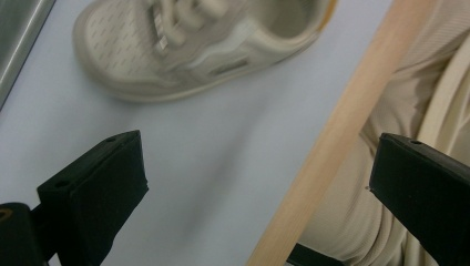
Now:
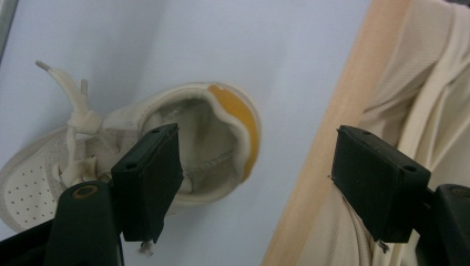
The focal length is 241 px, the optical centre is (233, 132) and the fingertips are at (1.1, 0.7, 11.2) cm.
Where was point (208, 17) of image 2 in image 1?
out of view
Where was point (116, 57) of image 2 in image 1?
out of view
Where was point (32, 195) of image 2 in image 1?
[116, 26]
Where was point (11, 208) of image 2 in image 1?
[89, 39]
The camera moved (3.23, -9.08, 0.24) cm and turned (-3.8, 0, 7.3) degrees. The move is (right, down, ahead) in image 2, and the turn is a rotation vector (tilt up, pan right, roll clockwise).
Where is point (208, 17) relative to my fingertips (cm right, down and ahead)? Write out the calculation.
Match in image 1: out of view, so can't triangulate
Depth by eye ≈ 16.3 cm
Right of the camera = (x − centre x) × depth ÷ focal length = (208 − 233) × 16.3 ÷ 241 = -1.7 cm
Down from the camera = (y − centre y) × depth ÷ focal length = (17 − 132) × 16.3 ÷ 241 = -7.8 cm
From the fingertips = (right, down, depth) − fingertips = (-1.7, -7.8, 16.3) − (1.1, 0.7, 11.2) = (-2.8, -8.5, 5.1) cm
Is that point where the fingertips would close? no
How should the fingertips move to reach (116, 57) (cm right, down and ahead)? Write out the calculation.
Match in image 1: out of view, so can't triangulate
Depth by eye ≈ 16.1 cm
Right of the camera = (x − centre x) × depth ÷ focal length = (116 − 233) × 16.1 ÷ 241 = -7.8 cm
Down from the camera = (y − centre y) × depth ÷ focal length = (57 − 132) × 16.1 ÷ 241 = -5.0 cm
From the fingertips = (right, down, depth) − fingertips = (-7.8, -5.0, 16.1) − (1.1, 0.7, 11.2) = (-8.9, -5.7, 4.9) cm
Is that point where the fingertips would close? no
